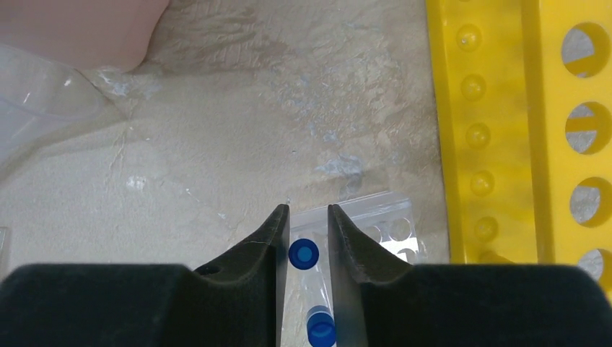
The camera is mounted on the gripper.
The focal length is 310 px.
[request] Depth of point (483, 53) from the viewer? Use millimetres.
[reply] 202 mm
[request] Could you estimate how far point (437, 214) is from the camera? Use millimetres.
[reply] 223 mm
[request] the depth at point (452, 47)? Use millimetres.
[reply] 199 mm
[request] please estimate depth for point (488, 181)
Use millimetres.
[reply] 210 mm
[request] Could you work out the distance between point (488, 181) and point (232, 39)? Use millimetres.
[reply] 194 mm
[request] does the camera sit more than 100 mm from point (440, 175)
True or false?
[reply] true
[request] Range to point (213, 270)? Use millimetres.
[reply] 75 mm
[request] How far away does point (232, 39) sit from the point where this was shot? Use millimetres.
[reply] 201 mm
